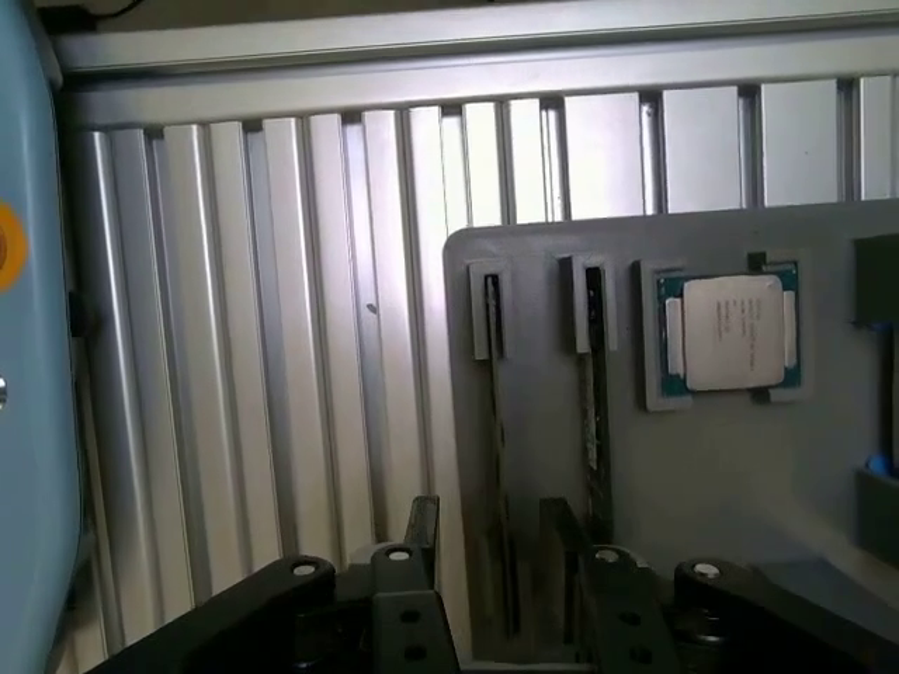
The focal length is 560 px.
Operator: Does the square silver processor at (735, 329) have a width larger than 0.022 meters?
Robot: yes
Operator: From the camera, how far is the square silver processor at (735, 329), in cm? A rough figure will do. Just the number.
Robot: 21
